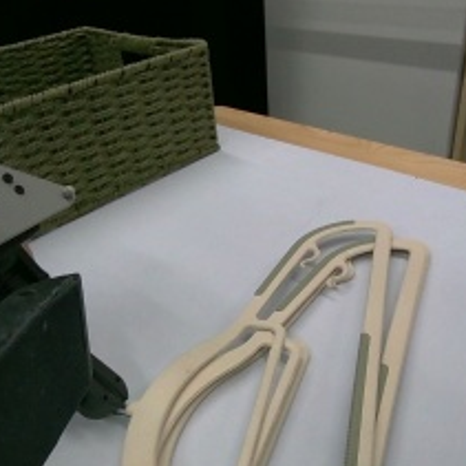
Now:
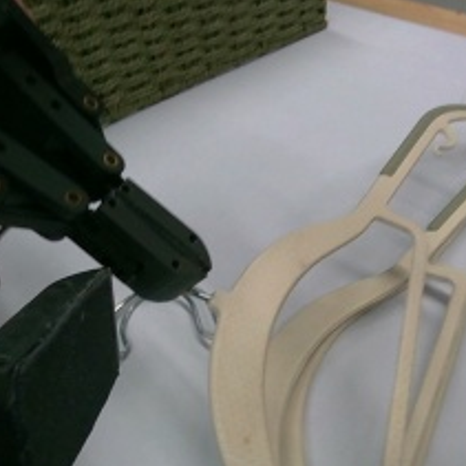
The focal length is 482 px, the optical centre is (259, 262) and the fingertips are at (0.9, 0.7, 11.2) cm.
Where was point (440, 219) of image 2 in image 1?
[286, 302]
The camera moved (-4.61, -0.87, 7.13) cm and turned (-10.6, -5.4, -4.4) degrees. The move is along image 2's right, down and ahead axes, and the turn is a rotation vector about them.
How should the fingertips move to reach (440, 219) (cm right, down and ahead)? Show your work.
Same point in image 1: (286, 302)
Lens distortion: small
Corrected for the turn = (286, 302) rotated by (10.6, 5.4, 4.4) degrees = (332, 216)
Disparity in x = 332 - 440 = -108 px
Pixels from centre = 332 - 259 = 73 px
Depth = (focal length × move right - pixels from centre × move ahead) / disparity = (482 × (-4.61) - 73 × 7.13) / (-108) = (-2222.02 - 520.49) / (-108) = -2742.51 / (-108) = 25.4 cm
Right of the camera = (x - centre x) × depth / focal length = (440 - 259) × 25.4 / 482 = 9.5 cm
Down from the camera = (y - centre y) × depth / focal length = (219 - 262) × 25.4 / 482 = -2.3 cm
Offset = (right, down, depth) - fingertips = (9.5, -2.3, 25.4) - (0.9, 0.7, 11.2) = (8.6, -3.0, 14.2) cm
Between the fingers? no
